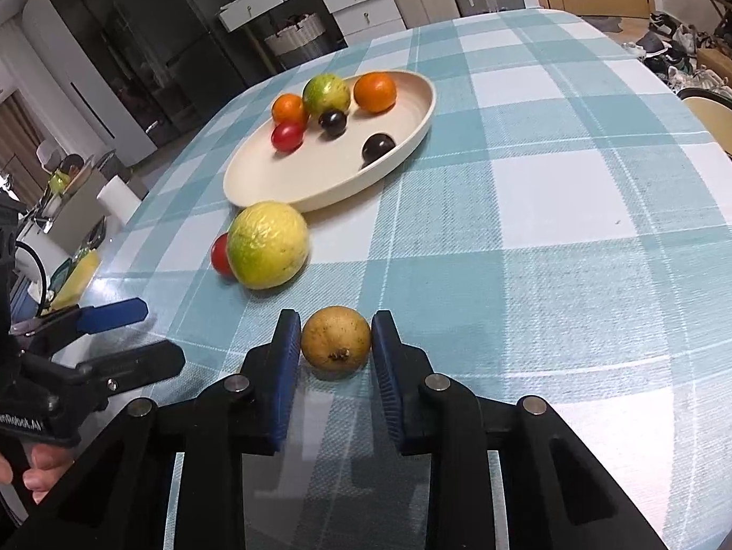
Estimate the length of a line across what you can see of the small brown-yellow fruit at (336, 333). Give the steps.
Real size ≈ 2.9 cm
Edges: (336, 305), (336, 374)
Size in pixels = 374 - 305 = 69 px
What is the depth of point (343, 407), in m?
0.136
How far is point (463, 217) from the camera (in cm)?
17.8
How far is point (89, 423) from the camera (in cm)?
19.8
